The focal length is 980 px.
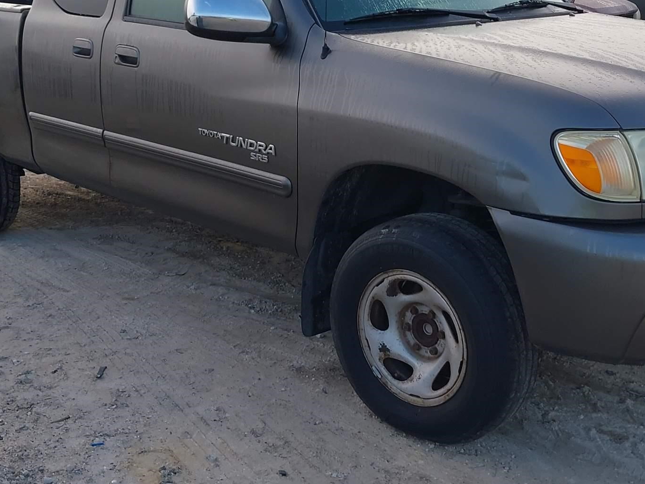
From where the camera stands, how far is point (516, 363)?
10.0 feet

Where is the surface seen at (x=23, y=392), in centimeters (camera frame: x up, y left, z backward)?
(-59, 117, -395)

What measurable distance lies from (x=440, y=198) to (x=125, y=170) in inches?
67.4

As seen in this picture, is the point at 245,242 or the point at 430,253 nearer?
the point at 430,253

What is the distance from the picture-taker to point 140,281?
512cm

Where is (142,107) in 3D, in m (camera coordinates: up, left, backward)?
(0.58, 0.77, -4.24)

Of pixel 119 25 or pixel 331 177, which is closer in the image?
pixel 331 177

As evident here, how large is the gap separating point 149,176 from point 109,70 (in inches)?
20.1

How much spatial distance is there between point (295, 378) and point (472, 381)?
1.07m

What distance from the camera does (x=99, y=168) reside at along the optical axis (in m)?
4.68

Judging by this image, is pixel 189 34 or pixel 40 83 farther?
pixel 40 83

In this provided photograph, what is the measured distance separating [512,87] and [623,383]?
148 cm

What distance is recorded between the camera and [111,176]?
4625 millimetres

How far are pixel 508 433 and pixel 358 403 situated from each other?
1.93 ft

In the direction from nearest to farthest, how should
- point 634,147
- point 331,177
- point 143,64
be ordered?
1. point 634,147
2. point 331,177
3. point 143,64

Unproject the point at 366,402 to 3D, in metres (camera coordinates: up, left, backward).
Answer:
(-0.57, -0.16, -3.53)

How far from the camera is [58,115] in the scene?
4800 millimetres

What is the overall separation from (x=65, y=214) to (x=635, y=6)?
5.91 meters

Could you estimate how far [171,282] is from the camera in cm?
509

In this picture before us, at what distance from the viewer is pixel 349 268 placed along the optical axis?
11.1ft

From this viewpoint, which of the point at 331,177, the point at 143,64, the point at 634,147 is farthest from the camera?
the point at 143,64

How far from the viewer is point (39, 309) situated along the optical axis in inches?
189

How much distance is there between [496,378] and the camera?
10.1ft
